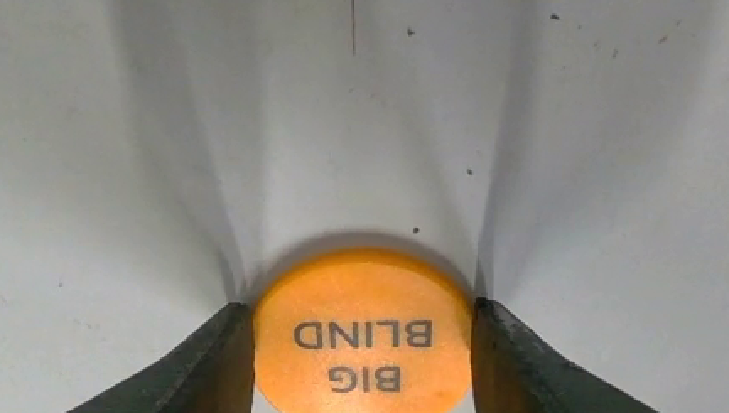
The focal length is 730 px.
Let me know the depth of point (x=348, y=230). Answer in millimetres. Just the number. 137
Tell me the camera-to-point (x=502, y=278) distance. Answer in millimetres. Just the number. 142
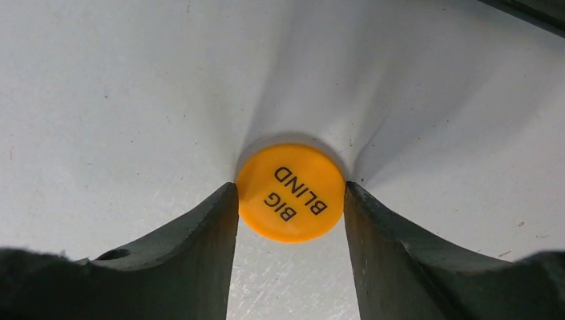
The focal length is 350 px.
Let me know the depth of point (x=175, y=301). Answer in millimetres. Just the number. 66
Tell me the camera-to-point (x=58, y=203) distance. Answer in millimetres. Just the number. 164
